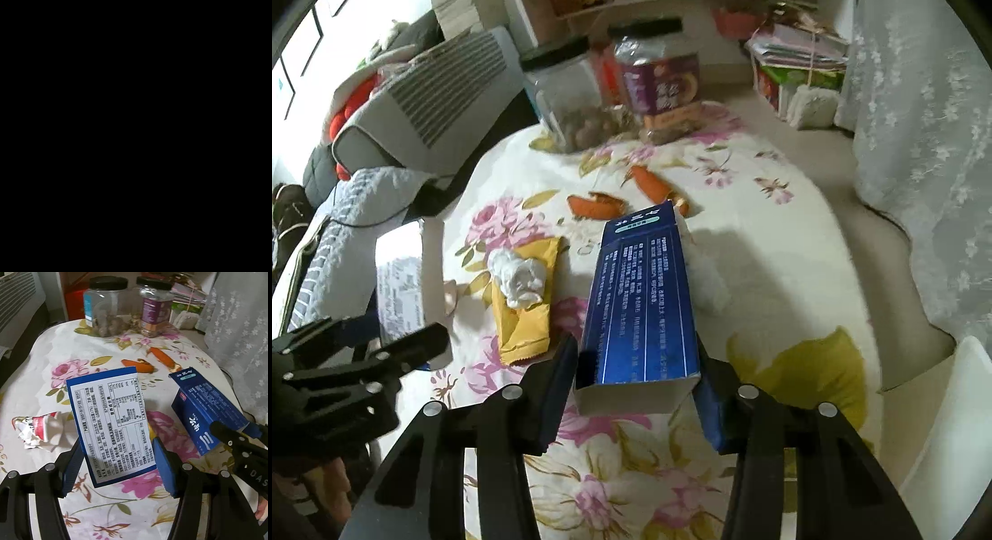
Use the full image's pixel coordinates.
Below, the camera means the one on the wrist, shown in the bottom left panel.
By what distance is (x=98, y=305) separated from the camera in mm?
244

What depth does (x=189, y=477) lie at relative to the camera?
6.8cm

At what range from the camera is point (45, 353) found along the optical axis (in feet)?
0.943

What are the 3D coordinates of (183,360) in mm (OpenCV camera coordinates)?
(128, -113, 320)

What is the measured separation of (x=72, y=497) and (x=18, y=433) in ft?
0.437

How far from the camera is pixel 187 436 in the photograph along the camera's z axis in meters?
0.231

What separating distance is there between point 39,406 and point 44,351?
174mm

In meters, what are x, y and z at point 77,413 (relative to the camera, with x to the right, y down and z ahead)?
(-0.041, 0.005, 0.094)

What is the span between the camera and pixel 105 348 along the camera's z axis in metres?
0.303

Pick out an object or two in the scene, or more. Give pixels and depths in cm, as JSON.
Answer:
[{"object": "flowered table", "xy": [37, 383], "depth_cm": 24.5}, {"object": "crumpled red-and-white wrapper", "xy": [39, 430], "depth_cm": 15.1}, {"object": "flat blue-and-white packet", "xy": [110, 423], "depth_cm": 10.2}]

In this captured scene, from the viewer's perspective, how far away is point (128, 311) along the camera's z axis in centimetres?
30.7

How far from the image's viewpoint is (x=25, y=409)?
21.3cm

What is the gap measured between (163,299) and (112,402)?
0.315 metres

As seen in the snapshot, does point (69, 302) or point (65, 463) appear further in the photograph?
point (69, 302)

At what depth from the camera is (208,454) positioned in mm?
217

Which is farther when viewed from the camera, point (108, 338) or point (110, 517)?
point (108, 338)

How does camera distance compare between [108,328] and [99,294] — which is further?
[108,328]

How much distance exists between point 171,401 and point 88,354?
0.684 feet
